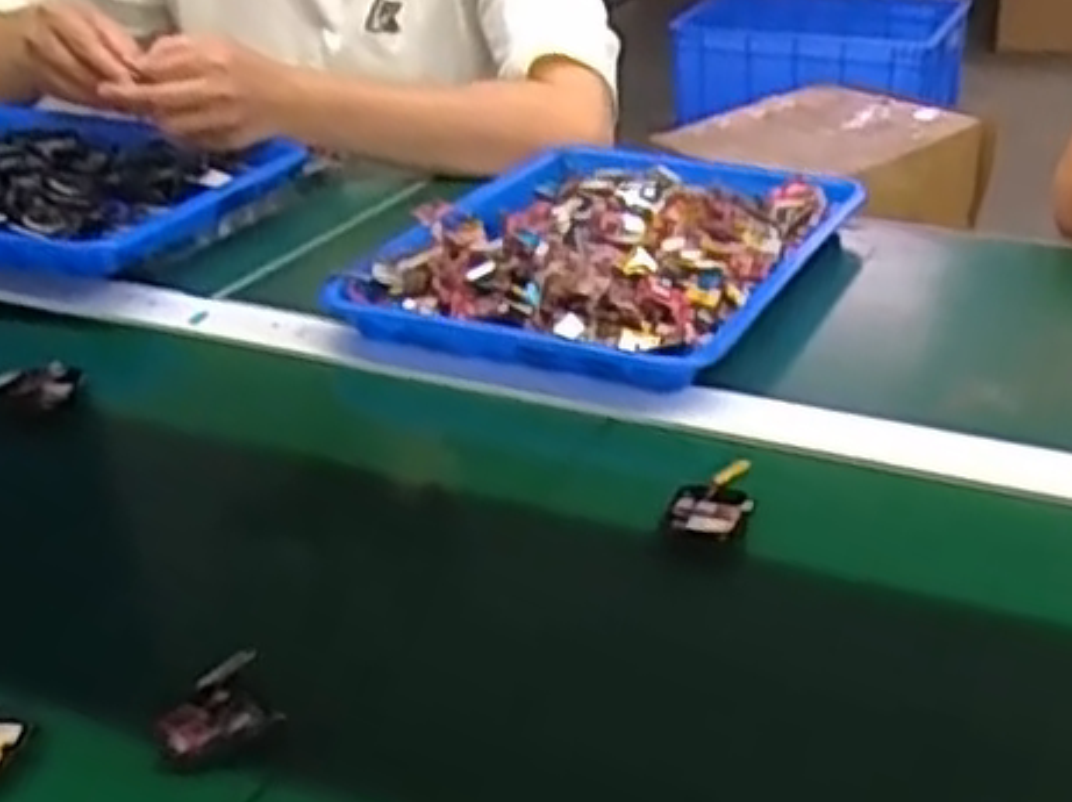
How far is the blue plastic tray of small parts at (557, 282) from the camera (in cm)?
87.4
